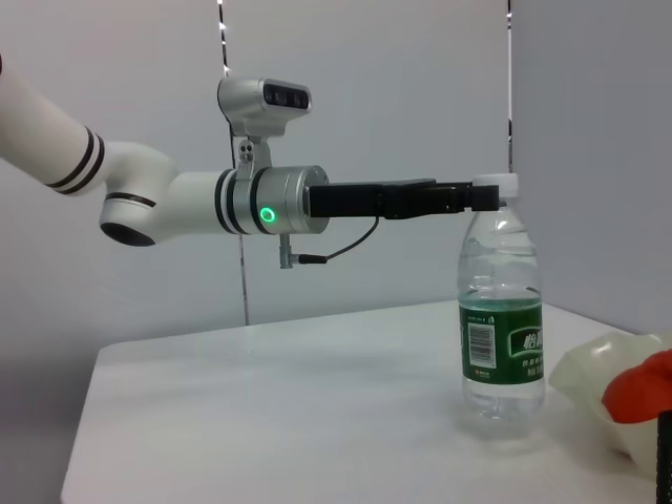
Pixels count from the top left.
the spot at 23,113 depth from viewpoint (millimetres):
491
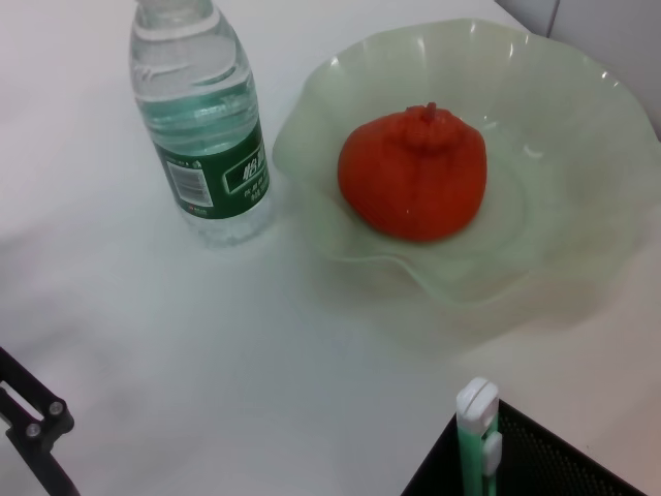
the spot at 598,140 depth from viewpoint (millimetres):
389
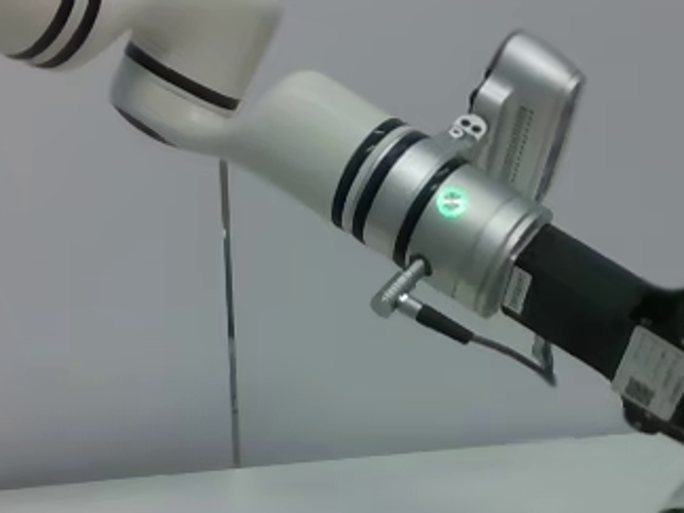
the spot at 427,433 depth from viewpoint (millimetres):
917
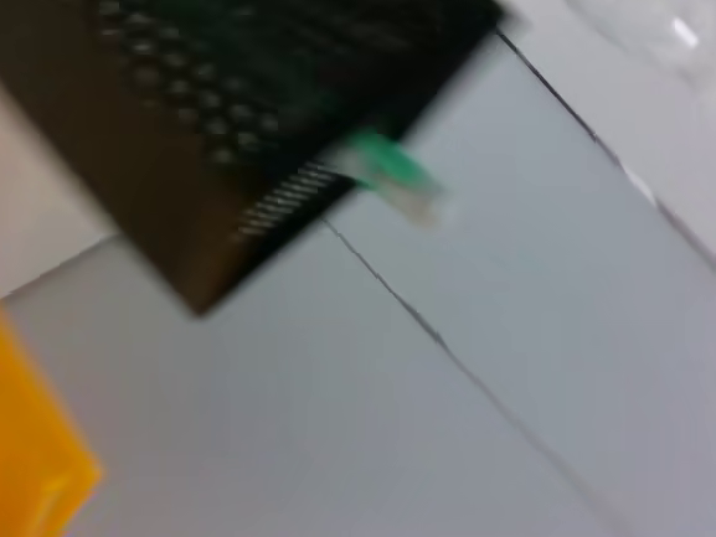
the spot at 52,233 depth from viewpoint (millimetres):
396
